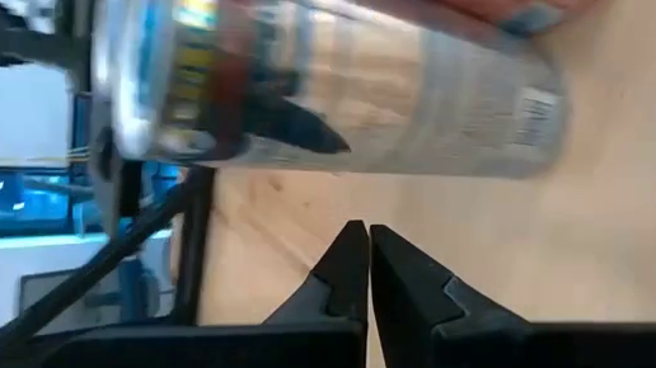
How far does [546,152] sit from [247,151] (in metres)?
0.108

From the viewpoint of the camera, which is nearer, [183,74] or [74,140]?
[183,74]

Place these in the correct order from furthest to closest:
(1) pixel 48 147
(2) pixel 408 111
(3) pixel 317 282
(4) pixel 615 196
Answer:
1. (1) pixel 48 147
2. (4) pixel 615 196
3. (2) pixel 408 111
4. (3) pixel 317 282

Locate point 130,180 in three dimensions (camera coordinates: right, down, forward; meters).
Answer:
(-0.440, -0.008, 0.923)

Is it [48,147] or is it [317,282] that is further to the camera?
[48,147]

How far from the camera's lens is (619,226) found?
0.130 m

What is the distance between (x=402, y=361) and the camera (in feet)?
0.245

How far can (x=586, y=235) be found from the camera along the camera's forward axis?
5.44 inches

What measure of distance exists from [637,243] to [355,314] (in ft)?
0.371

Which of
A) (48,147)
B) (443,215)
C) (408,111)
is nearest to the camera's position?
(408,111)

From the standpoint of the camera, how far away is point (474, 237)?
175mm

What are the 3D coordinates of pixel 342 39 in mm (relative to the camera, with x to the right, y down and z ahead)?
(3, -34, 94)

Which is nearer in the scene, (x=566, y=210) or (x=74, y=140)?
(x=566, y=210)

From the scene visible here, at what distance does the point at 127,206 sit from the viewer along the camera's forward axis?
0.934 metres

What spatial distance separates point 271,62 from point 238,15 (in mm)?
11

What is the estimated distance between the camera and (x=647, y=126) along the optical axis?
123 mm

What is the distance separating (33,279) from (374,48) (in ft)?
11.279

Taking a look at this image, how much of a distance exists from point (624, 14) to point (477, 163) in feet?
0.220

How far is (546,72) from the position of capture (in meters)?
0.140

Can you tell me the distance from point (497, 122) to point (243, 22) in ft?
0.284

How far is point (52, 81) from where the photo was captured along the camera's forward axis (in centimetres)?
269.1

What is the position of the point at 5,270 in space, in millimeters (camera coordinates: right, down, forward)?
(-2205, 594, 2861)

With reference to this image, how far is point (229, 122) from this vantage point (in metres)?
0.090
